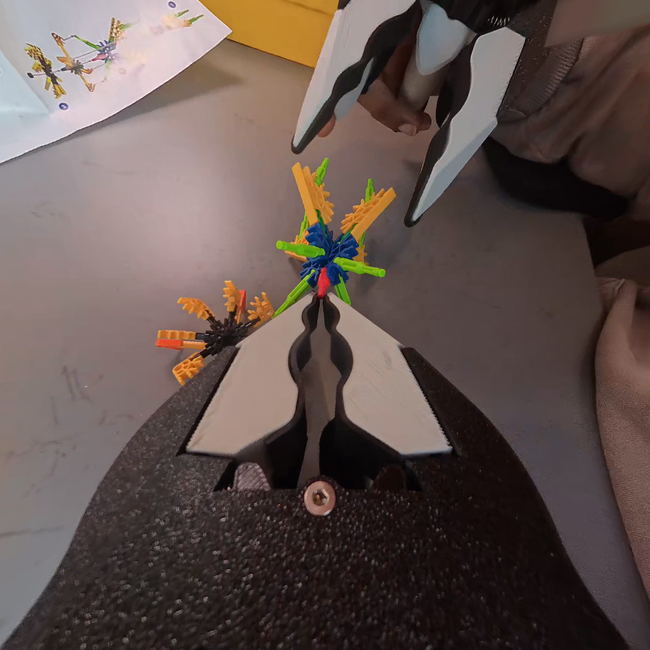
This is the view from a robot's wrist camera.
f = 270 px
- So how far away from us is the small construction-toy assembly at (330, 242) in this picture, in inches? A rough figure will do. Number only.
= 6
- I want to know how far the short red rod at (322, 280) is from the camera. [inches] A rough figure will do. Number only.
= 6
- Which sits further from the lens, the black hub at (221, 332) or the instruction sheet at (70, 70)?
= instruction sheet
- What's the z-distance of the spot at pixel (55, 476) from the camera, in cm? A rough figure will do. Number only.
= 13
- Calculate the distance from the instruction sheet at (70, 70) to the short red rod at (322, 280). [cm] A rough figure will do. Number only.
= 31
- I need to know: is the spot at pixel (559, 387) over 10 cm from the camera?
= yep
